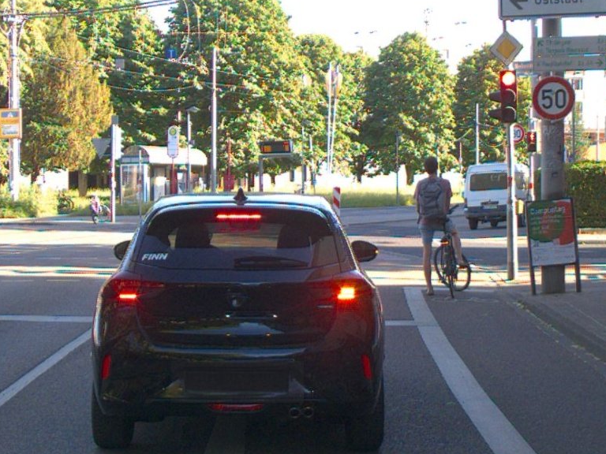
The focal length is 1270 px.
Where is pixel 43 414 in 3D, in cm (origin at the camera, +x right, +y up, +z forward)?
(-171, -118, 844)

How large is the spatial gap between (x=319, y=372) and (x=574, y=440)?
1822mm

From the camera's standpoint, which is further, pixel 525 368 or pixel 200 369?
pixel 525 368

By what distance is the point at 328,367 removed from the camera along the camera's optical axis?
22.6ft

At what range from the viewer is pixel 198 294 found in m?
7.00

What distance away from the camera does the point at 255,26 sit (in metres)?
74.5

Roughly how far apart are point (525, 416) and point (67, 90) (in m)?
55.5

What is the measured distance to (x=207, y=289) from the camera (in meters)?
6.94

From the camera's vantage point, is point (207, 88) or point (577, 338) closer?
point (577, 338)

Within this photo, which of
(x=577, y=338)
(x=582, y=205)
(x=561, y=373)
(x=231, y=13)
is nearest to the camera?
(x=561, y=373)

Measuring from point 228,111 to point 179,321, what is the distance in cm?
6929

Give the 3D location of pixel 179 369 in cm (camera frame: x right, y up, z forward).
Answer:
(-67, -74, 694)

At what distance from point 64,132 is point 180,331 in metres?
56.7

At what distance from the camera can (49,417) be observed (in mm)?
8309

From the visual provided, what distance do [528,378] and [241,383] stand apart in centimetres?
392

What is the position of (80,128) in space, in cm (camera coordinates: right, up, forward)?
(-1102, 468, 6305)

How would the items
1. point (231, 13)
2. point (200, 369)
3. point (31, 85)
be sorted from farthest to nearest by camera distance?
point (231, 13)
point (31, 85)
point (200, 369)

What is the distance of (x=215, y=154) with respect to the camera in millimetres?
76266

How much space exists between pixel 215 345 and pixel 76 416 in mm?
1824

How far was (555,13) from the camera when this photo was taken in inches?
688

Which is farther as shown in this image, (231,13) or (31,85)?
(231,13)

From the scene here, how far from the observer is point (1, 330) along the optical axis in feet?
42.5

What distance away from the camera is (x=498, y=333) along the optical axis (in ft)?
43.4
